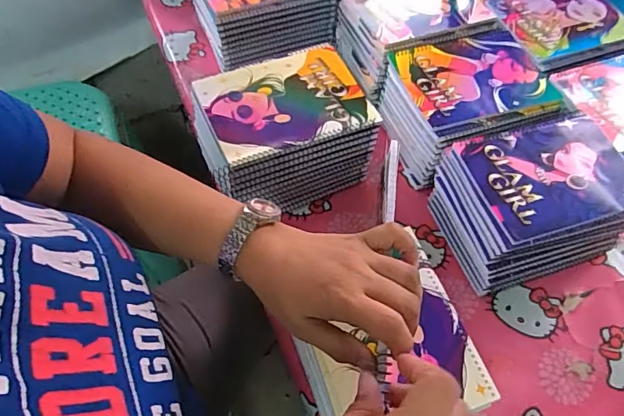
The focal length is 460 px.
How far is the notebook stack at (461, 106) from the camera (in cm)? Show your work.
Endpoints: (404, 174), (561, 92)
Real span ~ 26.4 cm
Apparent span = sqrt((561 - 404)**2 + (174 - 92)**2) = 177 px
Depth = focal length * real span / apparent span = 460 * 26.4 / 177 = 68.6 cm
